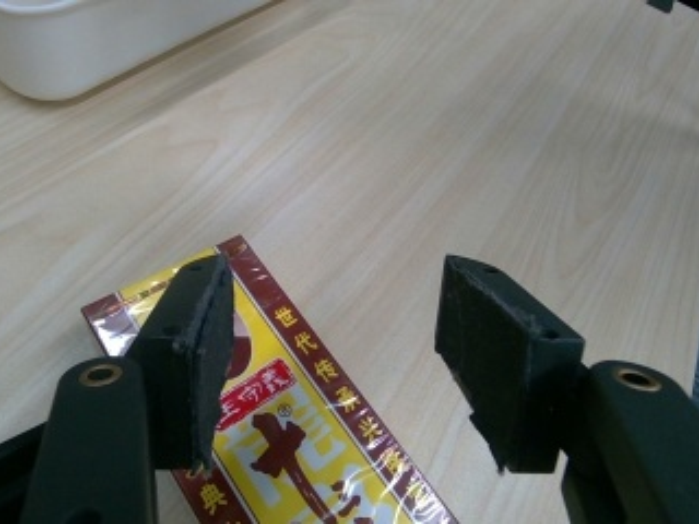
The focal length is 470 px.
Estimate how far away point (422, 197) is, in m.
0.232
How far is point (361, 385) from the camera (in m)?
0.173
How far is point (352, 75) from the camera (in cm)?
27.4
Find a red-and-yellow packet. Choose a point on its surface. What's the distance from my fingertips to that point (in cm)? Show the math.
Where the fingertips would meet: pixel (337, 289), depth ~ 11.2 cm
Red-and-yellow packet: pixel (313, 461), depth ~ 13.2 cm
Ahead = object depth - fingertip depth = 13.2 - 11.2 = 2.0 cm
Right of the fingertips ~ -0.5 cm
Down from the fingertips ~ 4.9 cm
Distance = sqrt(ahead**2 + right**2 + down**2) = sqrt(2.0**2 + (-0.5)**2 + 4.9**2) = 5.3 cm
